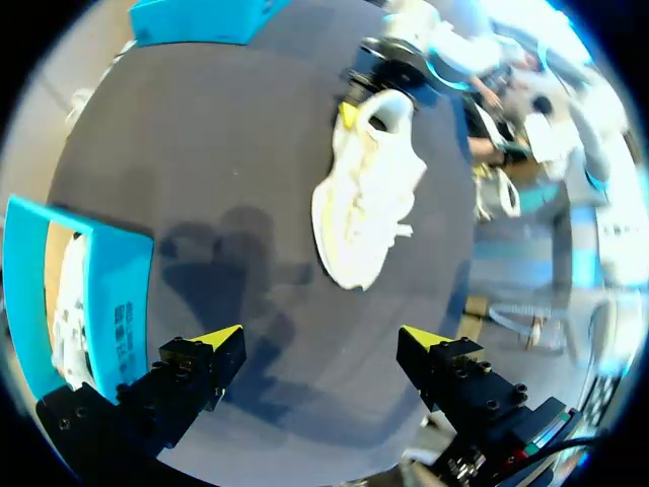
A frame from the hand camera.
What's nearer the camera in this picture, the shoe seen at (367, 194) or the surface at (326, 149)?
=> That would be the shoe seen at (367, 194).
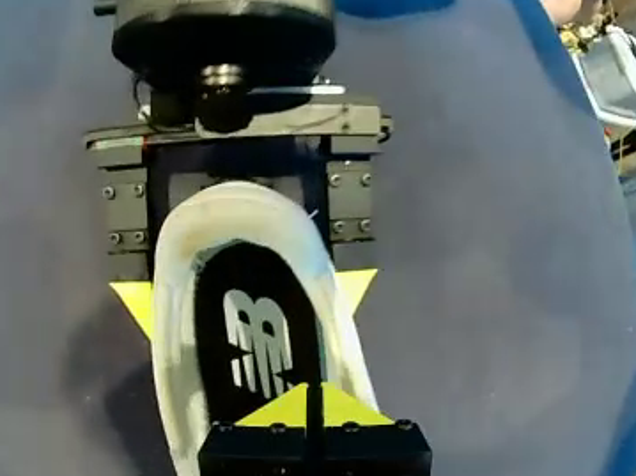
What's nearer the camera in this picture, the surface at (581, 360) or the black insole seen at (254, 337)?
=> That would be the black insole seen at (254, 337).
